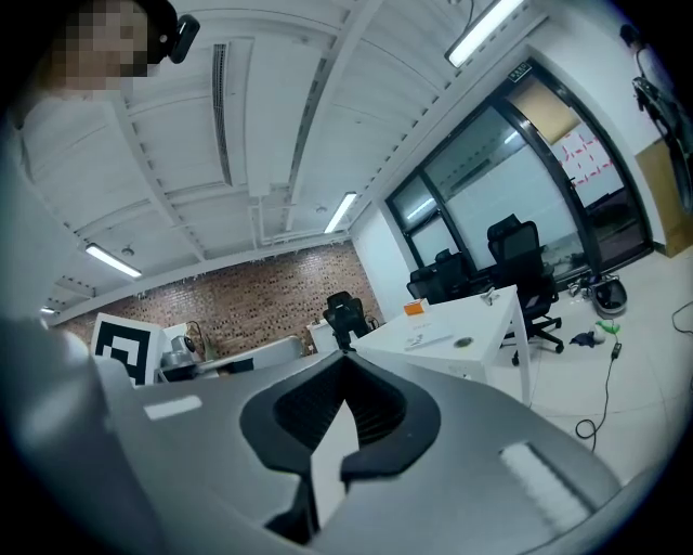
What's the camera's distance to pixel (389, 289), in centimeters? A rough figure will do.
346
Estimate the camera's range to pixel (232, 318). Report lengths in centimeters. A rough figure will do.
259
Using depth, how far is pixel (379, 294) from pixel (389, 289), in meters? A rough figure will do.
0.37
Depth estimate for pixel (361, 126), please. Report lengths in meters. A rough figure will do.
1.64
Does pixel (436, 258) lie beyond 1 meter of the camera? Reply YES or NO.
YES.
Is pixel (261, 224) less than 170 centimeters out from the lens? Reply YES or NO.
NO.
